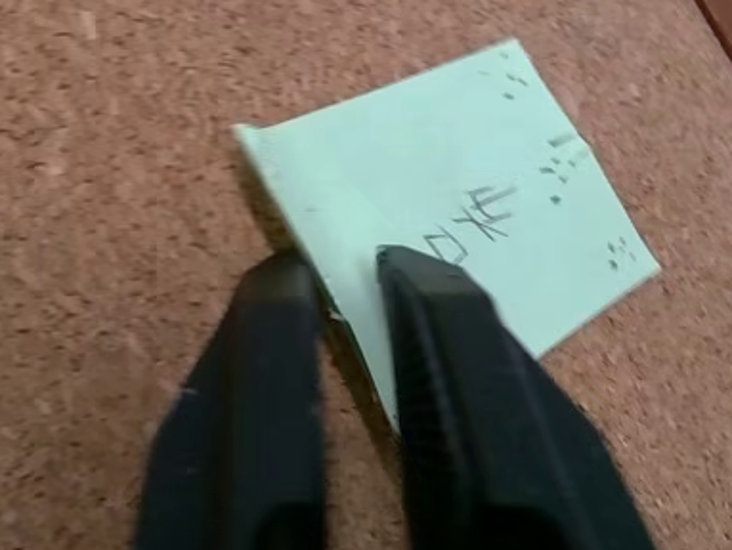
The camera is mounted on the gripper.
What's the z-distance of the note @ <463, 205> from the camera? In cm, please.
Roughly 12.2cm

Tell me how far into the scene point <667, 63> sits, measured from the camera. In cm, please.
Roughly 17.2cm

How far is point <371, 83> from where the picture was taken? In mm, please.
Roughly 123mm

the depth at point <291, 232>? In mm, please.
Roughly 103mm

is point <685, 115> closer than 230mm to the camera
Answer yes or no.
Yes

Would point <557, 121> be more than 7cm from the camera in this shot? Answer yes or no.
Yes

